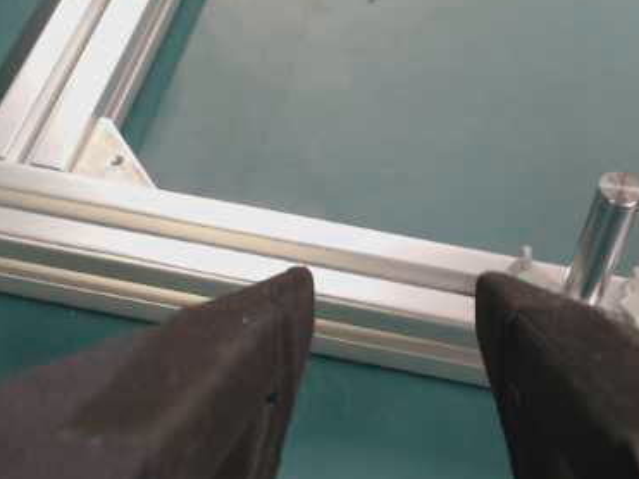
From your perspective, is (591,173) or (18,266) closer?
(18,266)

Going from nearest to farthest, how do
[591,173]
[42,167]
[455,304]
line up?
[455,304], [42,167], [591,173]

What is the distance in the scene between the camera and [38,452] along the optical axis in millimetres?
77

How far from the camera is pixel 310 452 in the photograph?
1.070ft

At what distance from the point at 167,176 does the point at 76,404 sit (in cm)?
31.0

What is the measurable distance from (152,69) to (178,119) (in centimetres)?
2.9

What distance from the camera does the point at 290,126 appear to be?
411mm

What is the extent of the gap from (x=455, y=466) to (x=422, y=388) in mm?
28

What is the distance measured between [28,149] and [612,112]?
0.219 meters

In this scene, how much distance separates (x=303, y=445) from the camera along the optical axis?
32.7cm

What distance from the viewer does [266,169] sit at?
0.397 m

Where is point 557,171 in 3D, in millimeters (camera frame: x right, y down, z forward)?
(88, -25, 403)

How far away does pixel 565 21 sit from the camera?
45.6cm

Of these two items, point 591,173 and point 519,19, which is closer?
point 591,173

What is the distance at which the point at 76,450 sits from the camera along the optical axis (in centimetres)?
7.7

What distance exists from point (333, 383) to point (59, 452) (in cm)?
26.7

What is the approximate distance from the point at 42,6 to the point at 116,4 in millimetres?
50

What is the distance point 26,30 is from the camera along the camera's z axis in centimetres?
43.6

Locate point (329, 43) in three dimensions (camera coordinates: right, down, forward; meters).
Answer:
(0.004, -0.078, 0.440)

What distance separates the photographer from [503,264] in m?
0.338

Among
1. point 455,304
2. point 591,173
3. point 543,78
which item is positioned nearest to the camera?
point 455,304

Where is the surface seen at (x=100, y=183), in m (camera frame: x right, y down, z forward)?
(-0.069, -0.018, 0.350)

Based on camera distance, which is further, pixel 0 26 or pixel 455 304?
pixel 0 26
